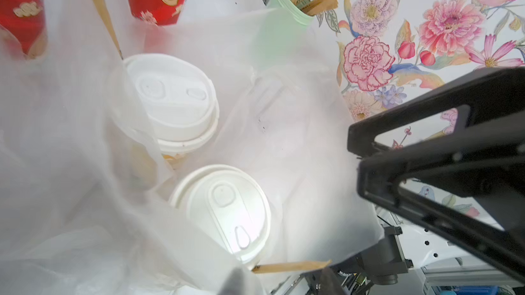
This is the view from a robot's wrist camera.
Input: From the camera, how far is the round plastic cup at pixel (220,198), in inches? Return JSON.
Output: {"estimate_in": 6.0}
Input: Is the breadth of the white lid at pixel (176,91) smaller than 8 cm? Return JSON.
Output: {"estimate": true}
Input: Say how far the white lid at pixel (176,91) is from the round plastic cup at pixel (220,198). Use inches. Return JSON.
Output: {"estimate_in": 3.4}
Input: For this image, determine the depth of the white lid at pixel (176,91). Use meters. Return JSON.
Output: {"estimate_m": 0.167}
